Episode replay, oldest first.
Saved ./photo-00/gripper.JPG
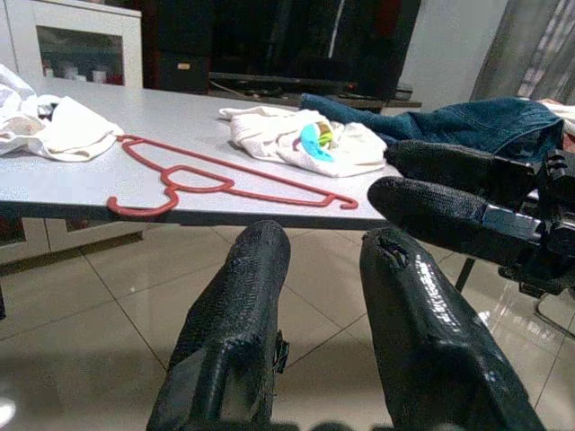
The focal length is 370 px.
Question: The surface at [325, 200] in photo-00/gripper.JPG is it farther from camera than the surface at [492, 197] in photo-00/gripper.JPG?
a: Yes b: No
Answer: a

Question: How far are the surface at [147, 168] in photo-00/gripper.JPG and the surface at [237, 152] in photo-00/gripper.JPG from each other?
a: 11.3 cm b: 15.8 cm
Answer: b

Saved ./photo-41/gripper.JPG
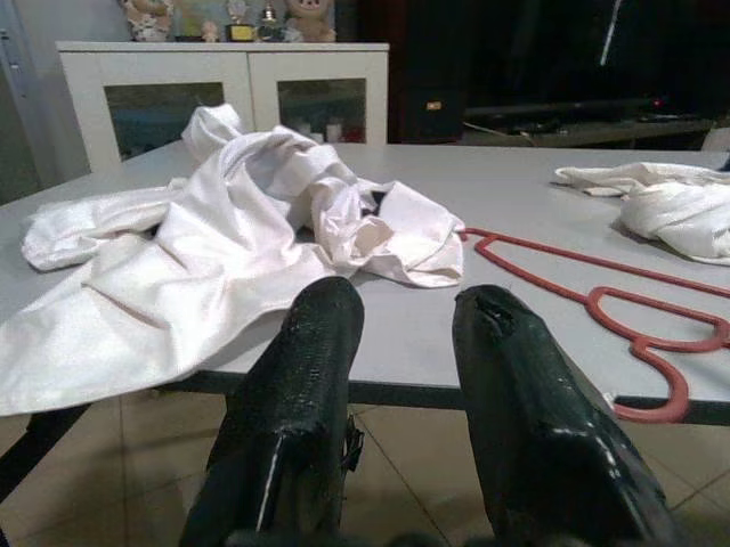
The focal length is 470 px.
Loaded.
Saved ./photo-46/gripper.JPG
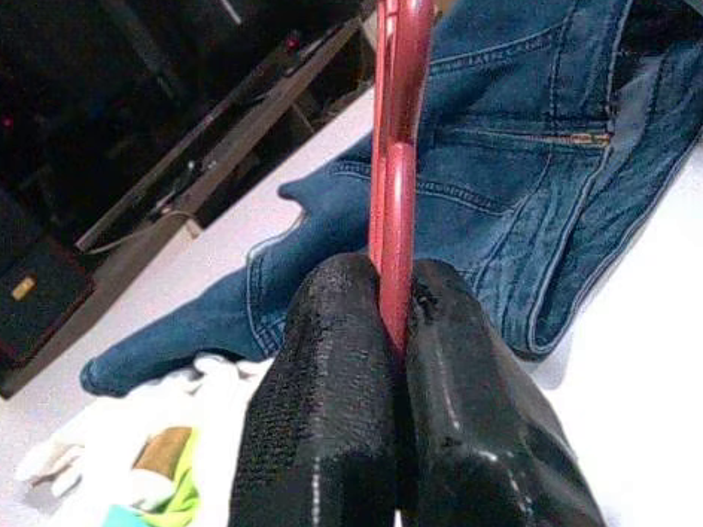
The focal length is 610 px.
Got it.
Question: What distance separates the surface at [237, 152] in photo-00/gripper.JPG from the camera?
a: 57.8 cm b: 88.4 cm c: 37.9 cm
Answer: a

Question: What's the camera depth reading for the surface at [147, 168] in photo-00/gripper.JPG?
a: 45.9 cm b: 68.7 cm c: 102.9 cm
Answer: a

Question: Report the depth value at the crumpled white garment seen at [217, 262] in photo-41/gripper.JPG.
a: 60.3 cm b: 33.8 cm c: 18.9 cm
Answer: b

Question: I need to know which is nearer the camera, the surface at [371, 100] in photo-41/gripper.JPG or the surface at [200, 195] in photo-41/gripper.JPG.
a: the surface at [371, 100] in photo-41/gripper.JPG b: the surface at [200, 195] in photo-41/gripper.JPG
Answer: b

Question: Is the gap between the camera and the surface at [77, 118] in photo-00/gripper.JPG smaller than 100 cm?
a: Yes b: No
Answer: a

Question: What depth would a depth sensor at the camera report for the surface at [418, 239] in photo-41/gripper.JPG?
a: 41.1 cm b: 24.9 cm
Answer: a

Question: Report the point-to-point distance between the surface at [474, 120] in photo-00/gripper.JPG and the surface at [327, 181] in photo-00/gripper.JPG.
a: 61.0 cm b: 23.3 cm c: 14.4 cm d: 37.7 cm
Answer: d

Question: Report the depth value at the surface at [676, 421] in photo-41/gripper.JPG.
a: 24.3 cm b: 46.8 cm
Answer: a

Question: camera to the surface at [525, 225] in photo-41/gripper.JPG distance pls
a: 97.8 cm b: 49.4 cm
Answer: b

